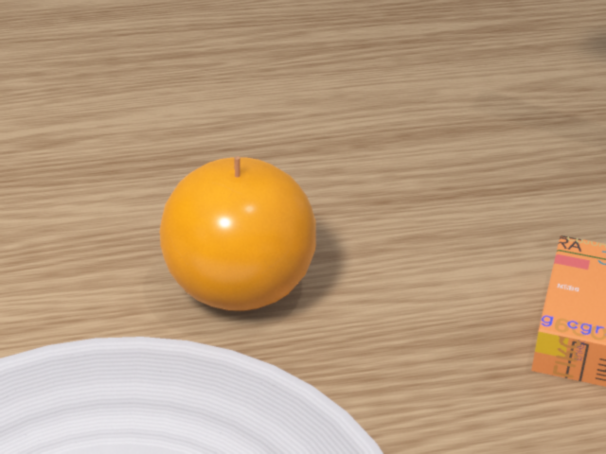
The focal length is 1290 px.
### What's the depth to point (x=574, y=216)? Answer in a sentence.
The distance from the camera to point (x=574, y=216) is 68.9 cm.

### Quick one: depth of point (x=203, y=253)? Answer in a sentence.
The distance from the camera to point (x=203, y=253) is 58.4 cm.

### Figure out the depth difference between point (x=163, y=184) and the closer point (x=3, y=375)
Answer in a sentence.
Depth-wise, point (x=163, y=184) exceeds point (x=3, y=375) by 13.9 cm.

